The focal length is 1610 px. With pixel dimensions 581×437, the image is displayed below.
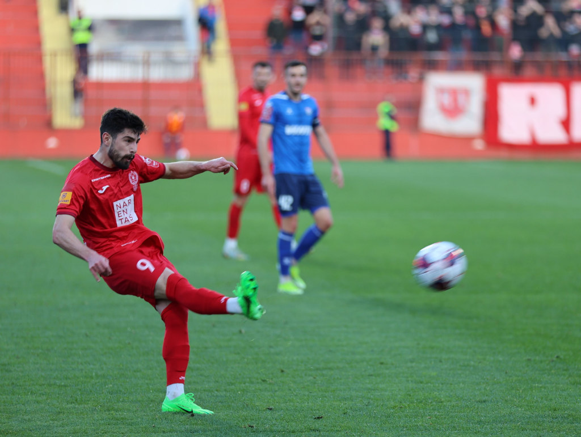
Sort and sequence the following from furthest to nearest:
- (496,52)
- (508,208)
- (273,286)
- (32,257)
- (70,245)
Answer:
(496,52), (508,208), (32,257), (273,286), (70,245)

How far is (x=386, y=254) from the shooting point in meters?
19.8

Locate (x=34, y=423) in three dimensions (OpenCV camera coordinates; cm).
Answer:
(-134, 108, 848)

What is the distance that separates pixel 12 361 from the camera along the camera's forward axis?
10.8 meters

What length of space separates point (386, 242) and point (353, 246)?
651 mm

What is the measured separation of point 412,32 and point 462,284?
41266mm

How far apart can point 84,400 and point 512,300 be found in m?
6.52

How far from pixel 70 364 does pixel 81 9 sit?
173ft

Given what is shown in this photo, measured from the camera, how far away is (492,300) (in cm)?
1496

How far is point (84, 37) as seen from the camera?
2096 inches

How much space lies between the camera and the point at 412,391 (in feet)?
31.9

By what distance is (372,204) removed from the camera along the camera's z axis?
29891mm

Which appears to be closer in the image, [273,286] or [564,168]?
[273,286]

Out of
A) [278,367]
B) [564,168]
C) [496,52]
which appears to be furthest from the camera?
[496,52]

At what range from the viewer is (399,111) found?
5625 cm

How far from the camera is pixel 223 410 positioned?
355 inches

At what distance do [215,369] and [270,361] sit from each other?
0.51 metres

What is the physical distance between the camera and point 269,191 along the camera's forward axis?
16.4 meters

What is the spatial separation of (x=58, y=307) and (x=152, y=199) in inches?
656

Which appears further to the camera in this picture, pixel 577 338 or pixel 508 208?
pixel 508 208

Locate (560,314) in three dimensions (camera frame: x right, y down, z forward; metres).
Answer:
(2.31, 0.82, 13.77)

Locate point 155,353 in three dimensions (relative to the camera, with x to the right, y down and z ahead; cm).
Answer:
(-94, 95, 1132)

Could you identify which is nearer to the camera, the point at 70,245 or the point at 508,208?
the point at 70,245
